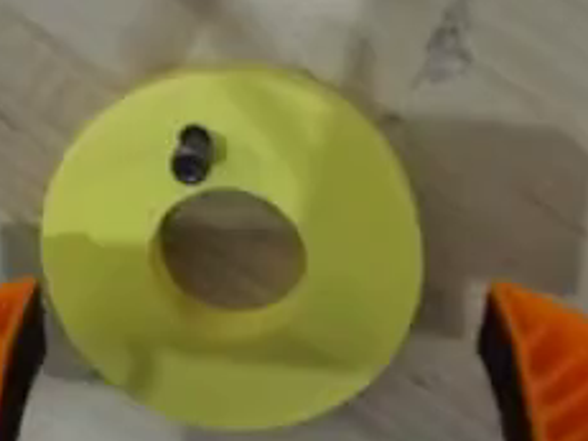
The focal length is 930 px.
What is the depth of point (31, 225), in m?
0.239
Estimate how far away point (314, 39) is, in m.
0.214
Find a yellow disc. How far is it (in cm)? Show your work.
Position in the image: (230, 368)
Endpoints: (44, 249), (421, 249)
Apparent span = 421 − 44 = 377 px
Actual span ≈ 8.9 cm
Distance from the camera = focal length × actual span / apparent span = 930 × 8.9 / 377 = 22.0 cm
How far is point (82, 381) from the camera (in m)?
0.254
